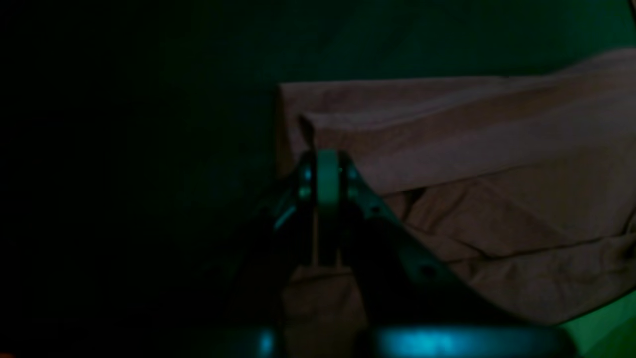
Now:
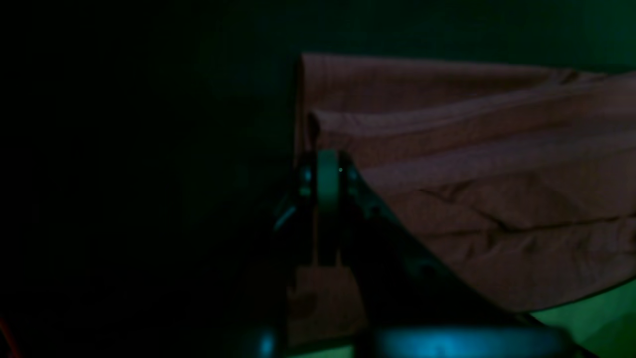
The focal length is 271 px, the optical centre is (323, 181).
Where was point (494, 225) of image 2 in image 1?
[475, 254]
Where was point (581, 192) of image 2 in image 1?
[558, 217]
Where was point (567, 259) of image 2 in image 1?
[550, 283]
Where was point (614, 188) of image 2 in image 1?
[591, 211]
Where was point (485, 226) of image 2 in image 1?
[466, 254]
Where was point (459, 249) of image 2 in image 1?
hidden
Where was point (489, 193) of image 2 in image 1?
[468, 223]
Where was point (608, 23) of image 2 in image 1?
[571, 58]
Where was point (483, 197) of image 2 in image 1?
[462, 227]
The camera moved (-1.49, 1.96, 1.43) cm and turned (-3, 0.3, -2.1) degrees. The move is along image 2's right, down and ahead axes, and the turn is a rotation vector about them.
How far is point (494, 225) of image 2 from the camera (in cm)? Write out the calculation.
Match in image 1: (475, 254)
Lens distortion: small
Without the rotation = (475, 254) rotated by (3, -0.3, 2.1) degrees = (469, 244)
Disparity in x = 469 - 494 = -25 px
Pixels from centre = 469 - 323 = 146 px
Depth = (focal length × move right - pixels from centre × move ahead) / disparity = (271 × (-1.49) - 146 × 1.43) / (-25) = (-403.79 - 208.78) / (-25) = -612.57 / (-25) = 24.5 cm
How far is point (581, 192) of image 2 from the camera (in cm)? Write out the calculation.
Match in image 1: (558, 217)
Lens distortion: small
Without the rotation = (558, 217) rotated by (3, -0.3, 2.1) degrees = (553, 211)
Disparity in x = 553 - 581 = -28 px
Pixels from centre = 553 - 323 = 230 px
Depth = (focal length × move right - pixels from centre × move ahead) / disparity = (271 × (-1.49) - 230 × 1.43) / (-28) = (-403.79 - 328.9) / (-28) = -732.69 / (-28) = 26.2 cm
